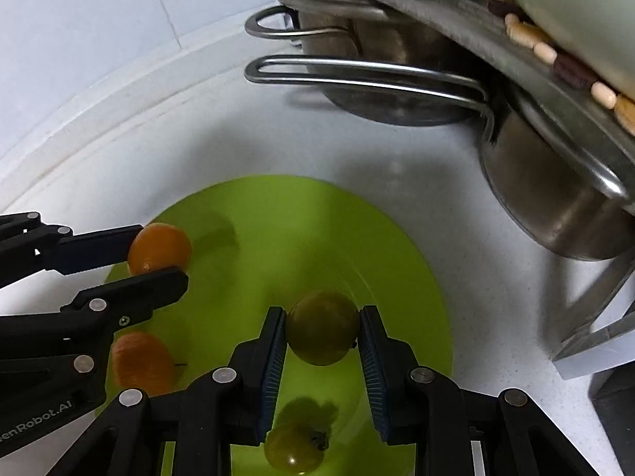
<question>What depth does the camera see the green plate at [270, 239] at?
a) 68 cm
b) 37 cm
c) 20 cm
d) 126 cm</question>
<answer>c</answer>
<question>Camera-to-yellow-green fruit at [324, 322] range?
a) 22 cm
b) 47 cm
c) 5 cm
d) 11 cm</question>
<answer>d</answer>
<question>narrower than 6 cm, the yellow-green fruit at [324, 322]?
a) No
b) Yes</question>
<answer>b</answer>
